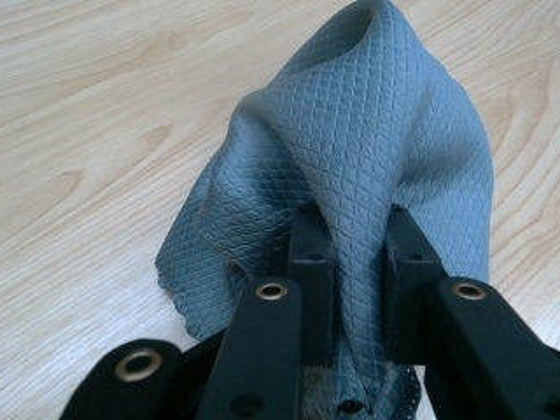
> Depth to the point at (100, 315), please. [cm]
16.1 cm, roughly.
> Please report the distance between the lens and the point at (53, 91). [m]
0.219 m.
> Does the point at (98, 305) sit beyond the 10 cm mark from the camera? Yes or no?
Yes
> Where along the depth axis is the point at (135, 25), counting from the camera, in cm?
It's 25.0 cm away.
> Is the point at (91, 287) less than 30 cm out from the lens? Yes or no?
Yes
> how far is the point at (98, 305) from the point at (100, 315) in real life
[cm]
The distance is about 0.5 cm.
